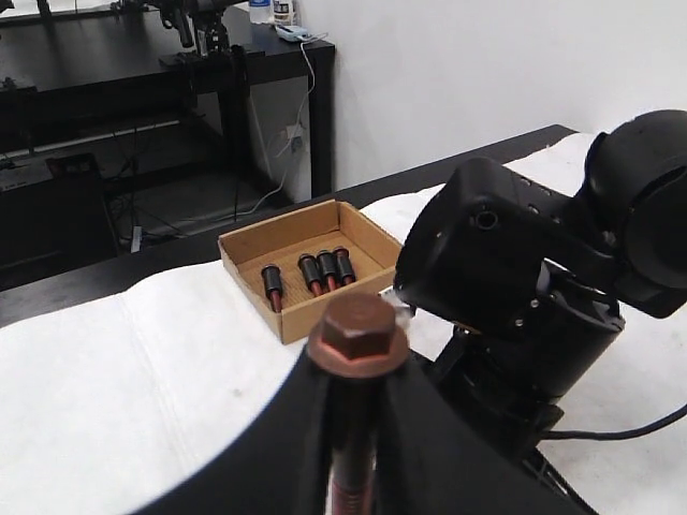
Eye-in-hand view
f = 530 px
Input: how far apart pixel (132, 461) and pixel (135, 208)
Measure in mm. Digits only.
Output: 1775
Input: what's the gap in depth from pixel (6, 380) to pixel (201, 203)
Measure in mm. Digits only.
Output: 1607
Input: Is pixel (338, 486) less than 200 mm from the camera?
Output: Yes.
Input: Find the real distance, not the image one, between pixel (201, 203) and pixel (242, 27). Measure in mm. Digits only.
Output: 718
